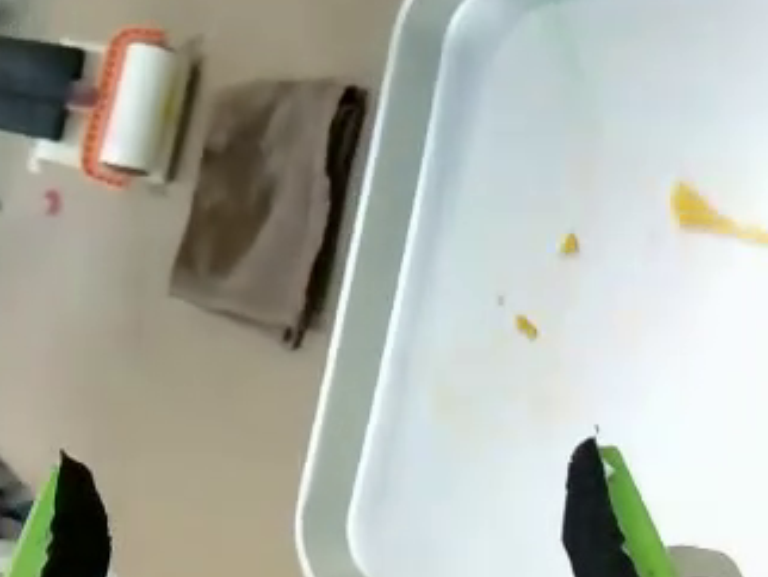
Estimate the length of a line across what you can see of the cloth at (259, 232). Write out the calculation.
True size ~ 16.3 cm
Opposite edges: (240, 317), (296, 81)
Size in pixels = sqrt((296 - 240)**2 + (317 - 81)**2) = 243 px
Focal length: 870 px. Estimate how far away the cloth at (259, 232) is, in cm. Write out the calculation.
Distance = focal length * true size / size in pixels = 870 * 16.3 / 243 = 58.4 cm
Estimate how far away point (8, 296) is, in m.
1.015
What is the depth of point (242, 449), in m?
0.566
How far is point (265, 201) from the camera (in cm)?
58.3
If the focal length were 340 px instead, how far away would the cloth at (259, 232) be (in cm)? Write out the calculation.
Distance = focal length * true size / size in pixels = 340 * 16.3 / 243 = 22.8 cm
